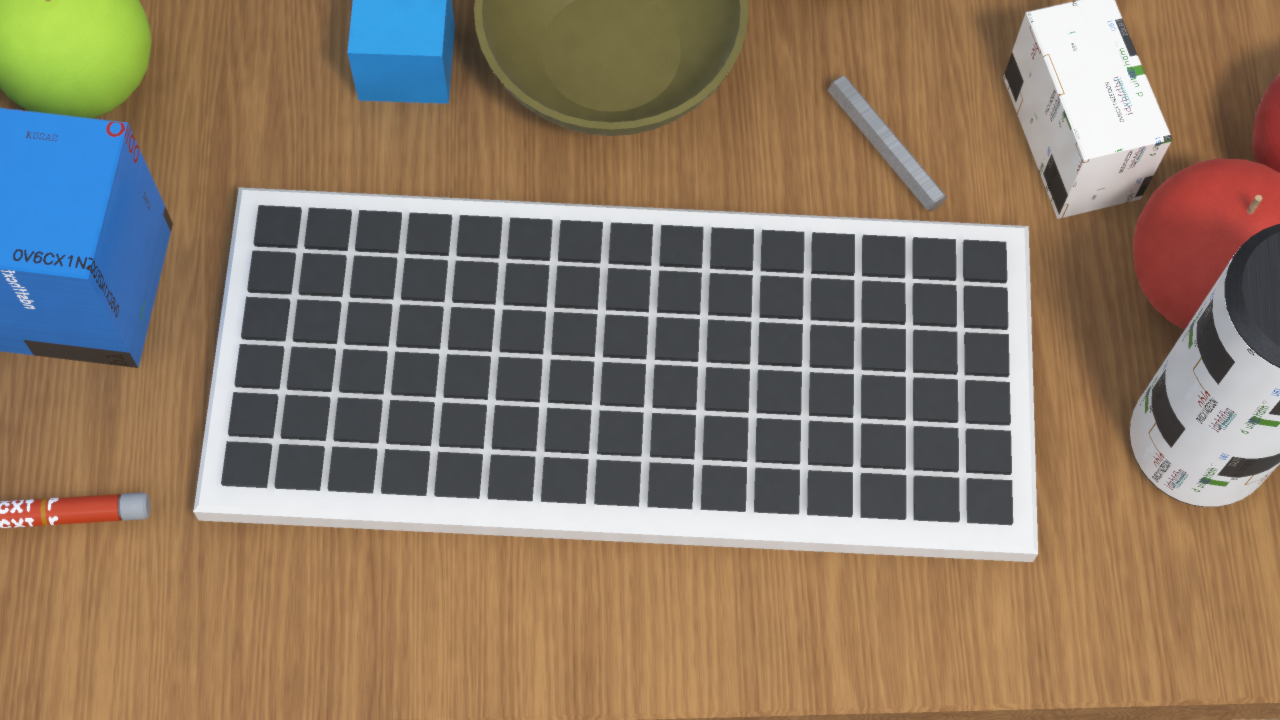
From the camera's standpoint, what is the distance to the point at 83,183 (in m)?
0.694

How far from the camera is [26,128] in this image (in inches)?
27.62

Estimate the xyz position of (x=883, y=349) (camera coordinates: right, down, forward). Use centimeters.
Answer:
(8.9, -0.4, 74.3)

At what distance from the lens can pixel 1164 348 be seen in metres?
0.763

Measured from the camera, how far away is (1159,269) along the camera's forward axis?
2.394ft

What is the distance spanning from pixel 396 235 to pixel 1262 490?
33.4 cm

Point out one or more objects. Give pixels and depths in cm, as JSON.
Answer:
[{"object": "block", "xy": [402, 50], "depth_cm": 76.7}, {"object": "keyboard", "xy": [624, 375], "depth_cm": 73.7}]

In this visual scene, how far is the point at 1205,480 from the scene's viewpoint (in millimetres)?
711

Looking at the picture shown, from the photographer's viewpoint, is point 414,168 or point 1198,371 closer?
point 1198,371

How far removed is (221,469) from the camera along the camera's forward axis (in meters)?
0.724

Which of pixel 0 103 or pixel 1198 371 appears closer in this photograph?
pixel 1198 371

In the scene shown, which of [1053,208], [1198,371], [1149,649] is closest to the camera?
[1198,371]

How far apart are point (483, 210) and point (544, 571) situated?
0.461ft

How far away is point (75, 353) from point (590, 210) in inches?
7.81

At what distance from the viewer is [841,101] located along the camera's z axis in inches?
31.31

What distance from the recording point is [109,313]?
709 mm

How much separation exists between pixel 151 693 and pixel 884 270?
306 mm

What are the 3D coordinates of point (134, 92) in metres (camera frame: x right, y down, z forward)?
(-0.200, -0.106, 0.799)
